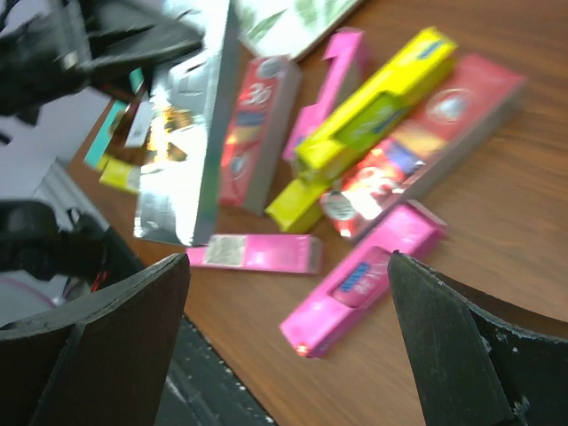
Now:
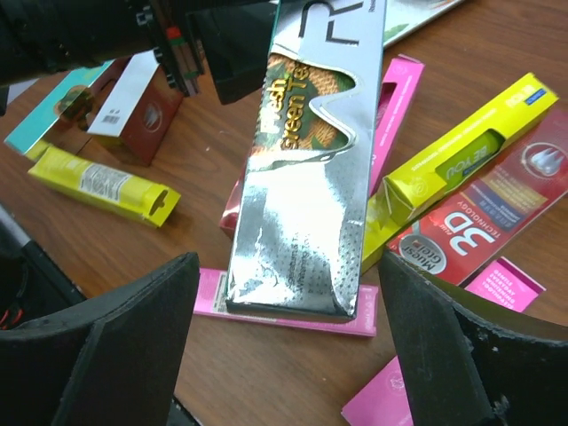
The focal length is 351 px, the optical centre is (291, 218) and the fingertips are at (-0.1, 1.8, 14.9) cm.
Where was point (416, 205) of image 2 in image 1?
[320, 167]
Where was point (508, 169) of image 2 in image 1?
[417, 120]
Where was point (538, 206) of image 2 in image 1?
[441, 149]
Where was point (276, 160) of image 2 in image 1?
[157, 167]
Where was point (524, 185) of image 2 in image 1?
[431, 132]
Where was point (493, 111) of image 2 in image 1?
[388, 73]
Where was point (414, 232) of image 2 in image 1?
[336, 188]
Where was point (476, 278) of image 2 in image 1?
[381, 221]
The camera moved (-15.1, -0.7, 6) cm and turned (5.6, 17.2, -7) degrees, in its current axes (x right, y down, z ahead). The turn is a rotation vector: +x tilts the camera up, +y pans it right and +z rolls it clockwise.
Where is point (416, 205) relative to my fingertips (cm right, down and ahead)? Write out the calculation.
In image 1: (320, 167)
Lens distortion: small
Corrected for the turn = (320, 167) rotated by (-5.6, -17.2, 7) degrees = (218, 199)
Shift in x = 218 - 416 = -198 px
Pixels from centre = 218 - 291 = -73 px
Depth = (focal length × move right - pixels from centre × move ahead) / shift = (351 × (-15.1) - (-73) × 6) / (-198) = (-5300.1 - (-438)) / (-198) = -4862.1 / (-198) = 24.6 cm
Right of the camera = (x - centre x) × depth / focal length = (416 - 291) × 24.6 / 351 = 8.8 cm
Down from the camera = (y - centre y) × depth / focal length = (205 - 218) × 24.6 / 351 = -0.9 cm
Offset = (right, down, depth) - fingertips = (8.8, -0.9, 24.6) - (-0.1, 1.8, 14.9) = (8.9, -2.7, 9.7) cm
Between the fingers? no
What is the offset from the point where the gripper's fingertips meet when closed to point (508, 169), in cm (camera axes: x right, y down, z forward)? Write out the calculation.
In image 1: (417, 120)
Lens distortion: small
Corrected for the turn = (417, 120) rotated by (-5.6, -17.2, 7) degrees = (313, 170)
Shift in x = 313 - 508 = -195 px
Pixels from centre = 313 - 291 = 22 px
Depth = (focal length × move right - pixels from centre × move ahead) / shift = (351 × (-15.1) - 22 × 6) / (-195) = (-5300.1 - 132) / (-195) = -5432.1 / (-195) = 27.9 cm
Right of the camera ≈ 17.5 cm
Down from the camera ≈ -4.0 cm
Offset = (right, down, depth) - fingertips = (17.5, -4.0, 27.9) - (-0.1, 1.8, 14.9) = (17.6, -5.8, 13.0) cm
Between the fingers? no
